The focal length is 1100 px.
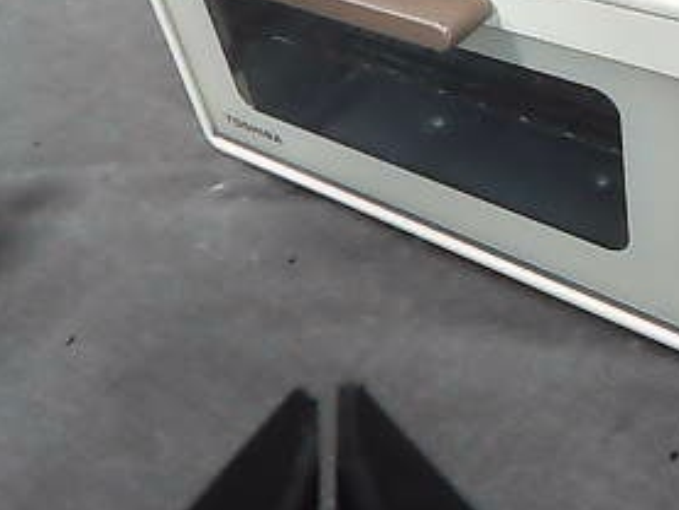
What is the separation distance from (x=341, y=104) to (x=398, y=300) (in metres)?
0.103

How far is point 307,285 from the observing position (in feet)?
1.898

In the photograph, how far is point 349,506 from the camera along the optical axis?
0.105 meters

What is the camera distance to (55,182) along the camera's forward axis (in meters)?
0.675

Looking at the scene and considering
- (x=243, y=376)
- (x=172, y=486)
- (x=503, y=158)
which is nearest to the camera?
(x=503, y=158)

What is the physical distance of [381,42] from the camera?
0.471 m

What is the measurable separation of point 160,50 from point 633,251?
405 mm

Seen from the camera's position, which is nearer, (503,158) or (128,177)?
(503,158)

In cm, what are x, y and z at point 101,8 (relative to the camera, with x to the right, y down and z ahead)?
(-17.5, -18.1, 79.8)

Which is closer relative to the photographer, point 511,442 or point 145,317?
point 511,442

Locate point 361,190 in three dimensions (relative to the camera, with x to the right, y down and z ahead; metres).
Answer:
(0.012, -0.034, 0.579)

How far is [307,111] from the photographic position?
0.559 metres

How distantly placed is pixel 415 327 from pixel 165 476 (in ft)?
0.451

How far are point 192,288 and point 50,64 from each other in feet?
0.842

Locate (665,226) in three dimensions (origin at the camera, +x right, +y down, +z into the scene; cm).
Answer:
(12.5, -1.1, 42.6)

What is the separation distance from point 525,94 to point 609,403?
0.494ft

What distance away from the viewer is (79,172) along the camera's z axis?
676 mm

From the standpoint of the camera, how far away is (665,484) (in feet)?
1.528

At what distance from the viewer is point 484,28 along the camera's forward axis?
41.5 cm

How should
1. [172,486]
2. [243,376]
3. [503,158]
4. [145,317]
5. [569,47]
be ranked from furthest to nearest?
1. [145,317]
2. [243,376]
3. [172,486]
4. [503,158]
5. [569,47]

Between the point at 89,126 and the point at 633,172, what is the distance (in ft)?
1.314

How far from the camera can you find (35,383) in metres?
0.571

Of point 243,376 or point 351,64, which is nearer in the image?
point 351,64
